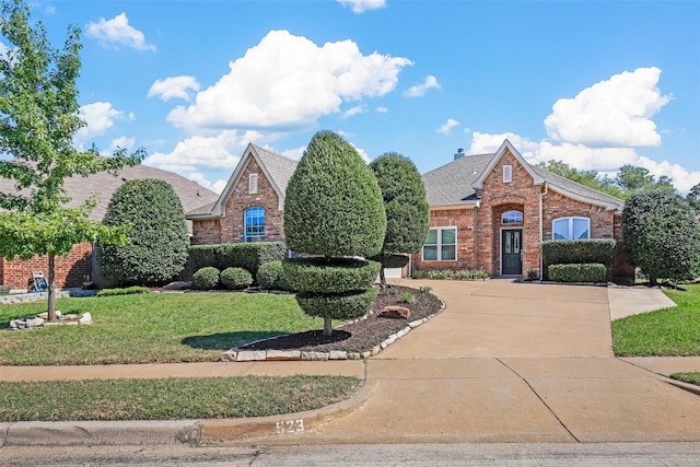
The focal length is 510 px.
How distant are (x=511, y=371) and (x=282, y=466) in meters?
3.98

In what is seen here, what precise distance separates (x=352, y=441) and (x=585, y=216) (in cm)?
1826

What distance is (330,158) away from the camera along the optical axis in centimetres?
866

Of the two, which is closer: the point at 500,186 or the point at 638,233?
the point at 638,233

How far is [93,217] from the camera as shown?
73.7 feet

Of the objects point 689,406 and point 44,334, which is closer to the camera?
point 689,406

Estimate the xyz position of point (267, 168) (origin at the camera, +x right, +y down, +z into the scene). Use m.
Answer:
(-3.47, -2.71, 21.25)

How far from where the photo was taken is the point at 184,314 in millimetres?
12875

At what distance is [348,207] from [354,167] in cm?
78

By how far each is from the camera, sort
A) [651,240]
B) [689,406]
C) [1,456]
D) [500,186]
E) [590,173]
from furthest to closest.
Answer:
[590,173], [500,186], [651,240], [689,406], [1,456]

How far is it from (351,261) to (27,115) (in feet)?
25.9

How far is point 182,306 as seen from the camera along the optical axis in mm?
14102

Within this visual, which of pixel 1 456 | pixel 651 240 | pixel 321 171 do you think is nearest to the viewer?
pixel 1 456

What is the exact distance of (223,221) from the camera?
875 inches

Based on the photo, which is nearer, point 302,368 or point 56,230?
point 302,368

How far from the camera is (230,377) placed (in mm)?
6668

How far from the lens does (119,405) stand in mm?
5449

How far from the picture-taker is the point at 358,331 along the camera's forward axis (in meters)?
9.58

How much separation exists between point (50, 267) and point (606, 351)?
12248 mm

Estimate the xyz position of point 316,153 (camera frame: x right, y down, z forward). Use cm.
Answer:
(-58, -139, 878)

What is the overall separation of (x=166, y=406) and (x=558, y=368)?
532 cm

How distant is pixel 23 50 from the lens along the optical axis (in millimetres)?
11438

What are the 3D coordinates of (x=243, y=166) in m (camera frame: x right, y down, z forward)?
(-4.60, -2.88, 21.78)
